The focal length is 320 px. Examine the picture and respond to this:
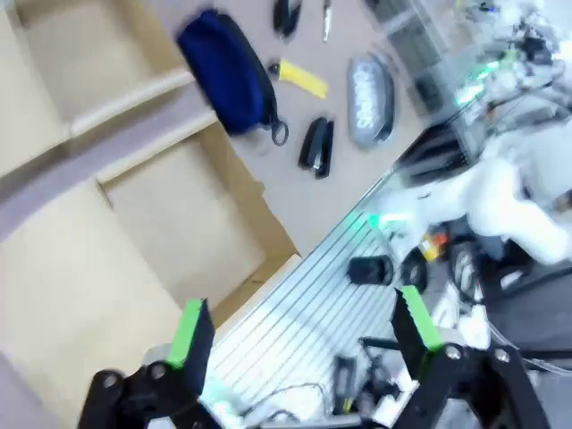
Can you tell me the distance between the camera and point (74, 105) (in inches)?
14.45

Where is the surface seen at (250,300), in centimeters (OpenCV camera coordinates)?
(-4.8, 11.1, 43.0)

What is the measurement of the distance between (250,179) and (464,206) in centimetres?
57.1

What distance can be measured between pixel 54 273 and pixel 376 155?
0.692 metres

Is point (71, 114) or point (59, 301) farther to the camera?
point (71, 114)

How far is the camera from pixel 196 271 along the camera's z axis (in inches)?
17.83

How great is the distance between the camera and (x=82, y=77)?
375mm

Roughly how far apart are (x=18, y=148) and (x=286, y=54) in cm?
53.2

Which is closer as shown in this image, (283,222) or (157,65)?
(157,65)

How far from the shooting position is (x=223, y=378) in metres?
0.607

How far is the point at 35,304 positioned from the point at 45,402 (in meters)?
0.109

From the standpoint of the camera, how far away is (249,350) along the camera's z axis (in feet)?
2.139

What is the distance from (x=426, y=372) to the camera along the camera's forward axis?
8.7cm

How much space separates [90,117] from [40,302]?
8.24 inches

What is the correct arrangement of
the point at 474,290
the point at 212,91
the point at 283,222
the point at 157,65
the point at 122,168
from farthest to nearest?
the point at 474,290, the point at 283,222, the point at 212,91, the point at 157,65, the point at 122,168

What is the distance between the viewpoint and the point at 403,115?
0.851m

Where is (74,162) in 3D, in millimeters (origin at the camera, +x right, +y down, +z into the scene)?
(-284, -77, 368)

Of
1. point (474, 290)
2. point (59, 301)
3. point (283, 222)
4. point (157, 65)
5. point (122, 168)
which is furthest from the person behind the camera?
point (474, 290)

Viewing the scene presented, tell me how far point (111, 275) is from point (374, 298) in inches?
29.95

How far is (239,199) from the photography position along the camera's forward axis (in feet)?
1.623

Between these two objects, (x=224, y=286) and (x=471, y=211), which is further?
(x=471, y=211)

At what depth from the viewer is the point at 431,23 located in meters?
1.427

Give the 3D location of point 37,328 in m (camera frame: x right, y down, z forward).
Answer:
(-0.257, 0.113, 0.251)
